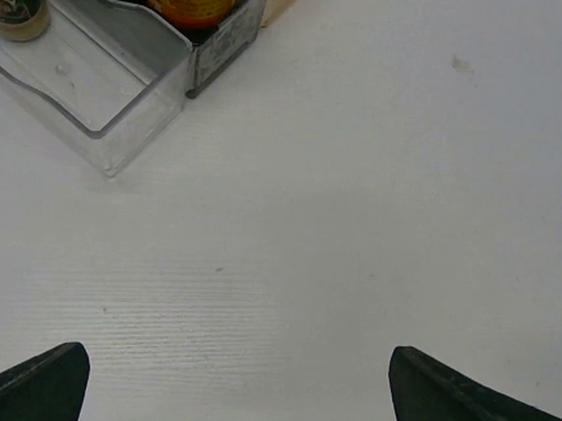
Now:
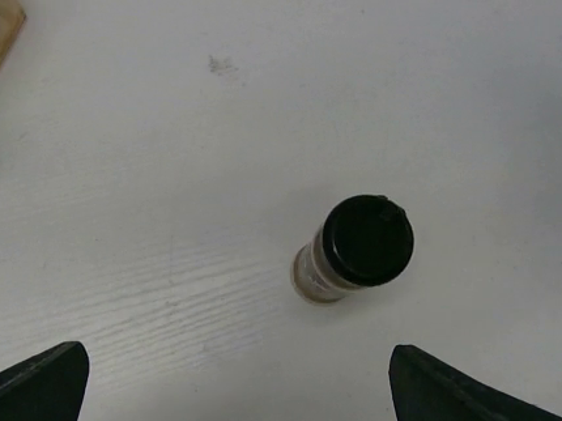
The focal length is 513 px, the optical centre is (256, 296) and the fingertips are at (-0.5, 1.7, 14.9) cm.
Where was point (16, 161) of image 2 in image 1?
[284, 79]
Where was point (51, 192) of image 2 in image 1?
[306, 113]
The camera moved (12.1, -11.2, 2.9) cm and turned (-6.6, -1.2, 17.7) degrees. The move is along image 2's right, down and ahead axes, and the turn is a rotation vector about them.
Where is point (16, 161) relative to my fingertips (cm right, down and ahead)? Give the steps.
In image 1: (284, 79)
Lens distortion: small
Without the rotation = (284, 79) rotated by (6.6, 1.2, -17.7) degrees = (216, 7)
Parallax in x = 216 - 16 = 200 px
Pixels from centre = 216 - 256 = -40 px
Depth = (focal length * move right - pixels from centre * move ahead) / parallax = (513 * 12.1 - (-40) * 2.9) / 200 = (6207.3 - (-116)) / 200 = 6323.3 / 200 = 31.6 cm
Right of the camera ≈ -15.0 cm
Down from the camera ≈ -8.4 cm
Offset = (right, down, depth) - fingertips = (-15.0, -8.4, 31.6) - (-0.5, 1.7, 14.9) = (-14.5, -10.1, 16.7) cm
Is that point where the fingertips would close? no
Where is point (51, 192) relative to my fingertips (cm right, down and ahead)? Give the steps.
In image 1: (306, 113)
Lens distortion: small
Without the rotation = (306, 113) rotated by (6.6, 1.2, -17.7) degrees = (249, 35)
Parallax in x = 249 - 51 = 198 px
Pixels from centre = 249 - 256 = -7 px
Depth = (focal length * move right - pixels from centre * move ahead) / parallax = (513 * 12.1 - (-7) * 2.9) / 198 = (6207.3 - (-20.3)) / 198 = 6227.6 / 198 = 31.5 cm
Right of the camera = (x - centre x) * depth / focal length = (51 - 256) * 31.5 / 513 = -12.6 cm
Down from the camera = (y - centre y) * depth / focal length = (192 - 296) * 31.5 / 513 = -6.4 cm
Offset = (right, down, depth) - fingertips = (-12.6, -6.4, 31.5) - (-0.5, 1.7, 14.9) = (-12.1, -8.1, 16.6) cm
Is that point where the fingertips would close? no
